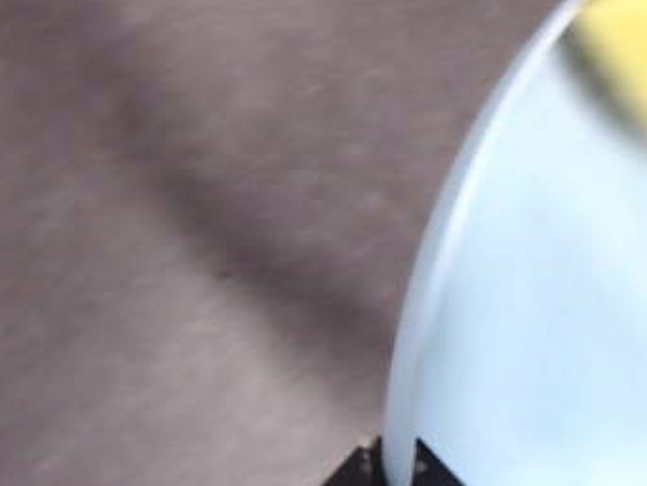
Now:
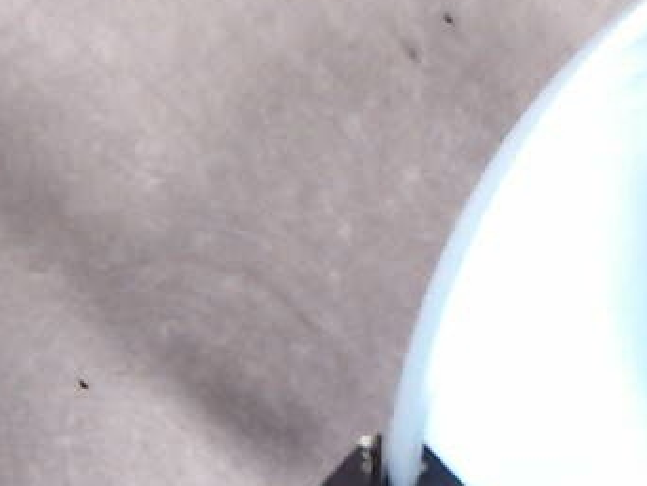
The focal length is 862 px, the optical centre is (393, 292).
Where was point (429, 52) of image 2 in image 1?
out of view
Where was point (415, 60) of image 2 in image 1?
out of view
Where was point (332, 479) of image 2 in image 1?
on the gripper
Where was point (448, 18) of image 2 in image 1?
out of view
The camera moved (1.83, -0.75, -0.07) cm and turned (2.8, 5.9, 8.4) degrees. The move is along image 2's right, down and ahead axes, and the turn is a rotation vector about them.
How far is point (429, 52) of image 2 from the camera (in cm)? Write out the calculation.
In image 1: out of view, so can't triangulate
Depth by eye ≈ 30.0 cm
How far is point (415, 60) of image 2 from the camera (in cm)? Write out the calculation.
In image 1: out of view, so can't triangulate
Depth by eye ≈ 29.9 cm
